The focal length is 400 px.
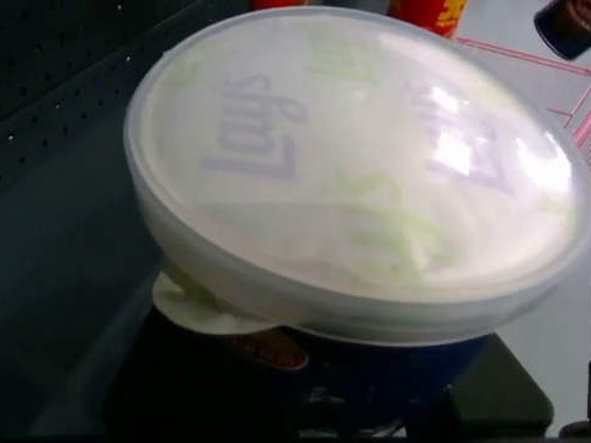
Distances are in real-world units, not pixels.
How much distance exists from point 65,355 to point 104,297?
43 mm

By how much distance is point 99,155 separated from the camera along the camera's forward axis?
0.37 m

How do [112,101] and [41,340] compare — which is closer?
[41,340]

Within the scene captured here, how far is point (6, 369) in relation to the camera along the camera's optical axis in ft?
0.77

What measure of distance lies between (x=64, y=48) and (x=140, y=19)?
4.37 inches

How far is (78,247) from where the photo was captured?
0.969 ft

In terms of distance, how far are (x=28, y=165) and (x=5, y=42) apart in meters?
0.10

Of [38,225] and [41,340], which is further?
[38,225]

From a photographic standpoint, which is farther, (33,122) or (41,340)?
(33,122)

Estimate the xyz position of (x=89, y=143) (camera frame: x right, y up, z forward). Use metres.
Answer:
(-0.195, 0.074, 0.376)

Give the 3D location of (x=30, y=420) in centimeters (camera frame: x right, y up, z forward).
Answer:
(-14.8, -11.1, 21.8)

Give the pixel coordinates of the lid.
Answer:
(357, 172)

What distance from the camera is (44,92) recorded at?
13.37 inches

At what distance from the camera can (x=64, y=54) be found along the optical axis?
0.35 m

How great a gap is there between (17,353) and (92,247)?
0.09 metres

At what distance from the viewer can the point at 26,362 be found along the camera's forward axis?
0.780ft

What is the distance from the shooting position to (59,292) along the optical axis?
27.0 centimetres

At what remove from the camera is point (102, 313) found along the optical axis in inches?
10.37
